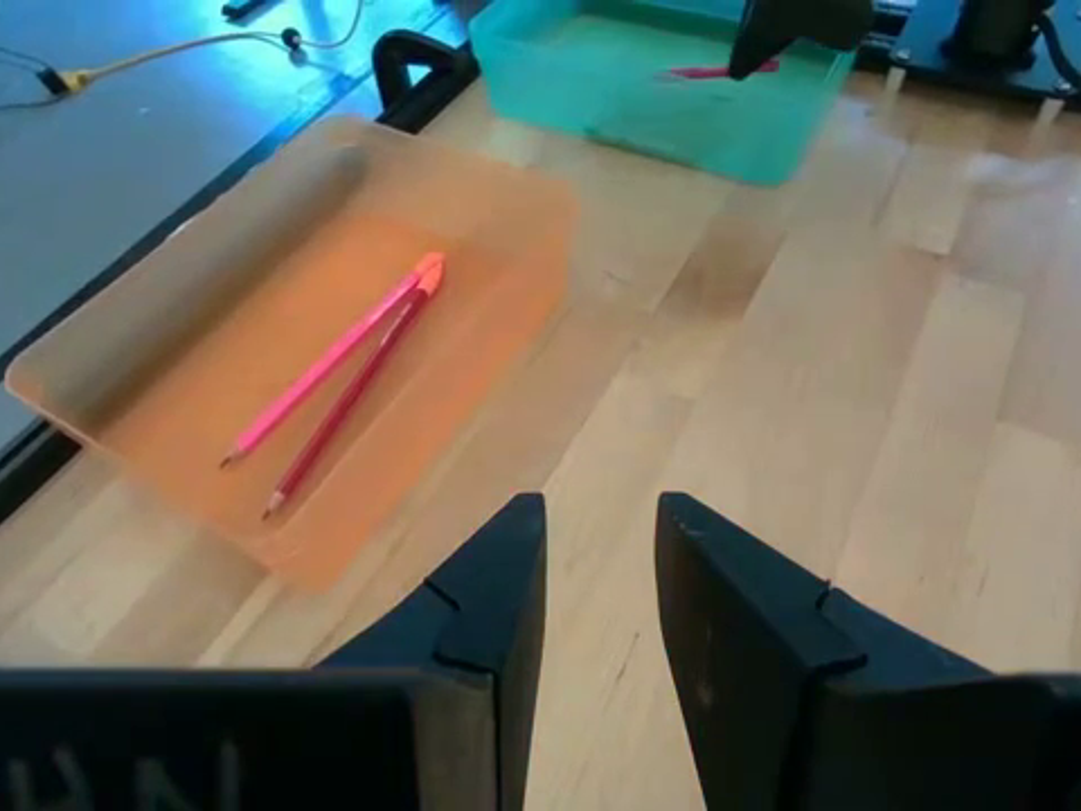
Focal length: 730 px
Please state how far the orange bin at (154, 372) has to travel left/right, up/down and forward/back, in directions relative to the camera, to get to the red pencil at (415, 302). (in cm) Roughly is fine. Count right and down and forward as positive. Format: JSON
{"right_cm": 15, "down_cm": -4, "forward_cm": 2}
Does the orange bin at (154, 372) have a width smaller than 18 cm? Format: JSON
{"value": false}
